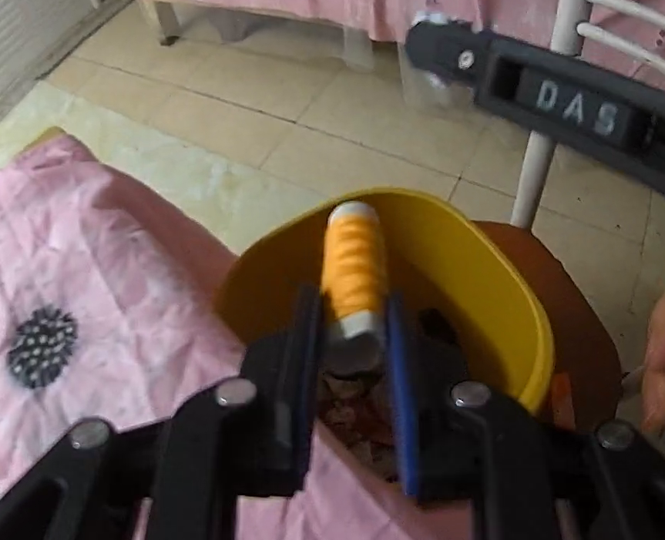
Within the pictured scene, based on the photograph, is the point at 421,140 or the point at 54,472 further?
the point at 421,140

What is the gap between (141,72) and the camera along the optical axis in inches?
62.05

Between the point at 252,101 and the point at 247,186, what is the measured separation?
1.101 ft

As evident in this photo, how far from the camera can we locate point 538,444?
6.9 centimetres

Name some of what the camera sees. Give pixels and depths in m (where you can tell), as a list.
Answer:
- orange thread spool (354,262)
- round yellow plastic bin (506,276): 0.332 m

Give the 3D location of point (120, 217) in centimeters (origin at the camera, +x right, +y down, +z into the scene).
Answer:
(-12.2, -2.7, 25.2)

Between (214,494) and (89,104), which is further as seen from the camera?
(89,104)

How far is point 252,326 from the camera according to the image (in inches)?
15.02

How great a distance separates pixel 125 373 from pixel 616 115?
215 mm

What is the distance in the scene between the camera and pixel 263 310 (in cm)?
39.5

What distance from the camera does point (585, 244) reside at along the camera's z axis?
0.996 m

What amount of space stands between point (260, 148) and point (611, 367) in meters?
1.069

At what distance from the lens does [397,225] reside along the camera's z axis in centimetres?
39.9

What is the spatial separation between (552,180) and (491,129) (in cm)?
23.0

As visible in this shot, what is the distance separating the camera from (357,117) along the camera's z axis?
128.7 centimetres

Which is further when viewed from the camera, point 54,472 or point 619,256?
point 619,256

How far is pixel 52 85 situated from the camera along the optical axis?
1.653m

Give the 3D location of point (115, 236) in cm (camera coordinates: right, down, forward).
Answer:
(-12.0, -1.5, 24.4)
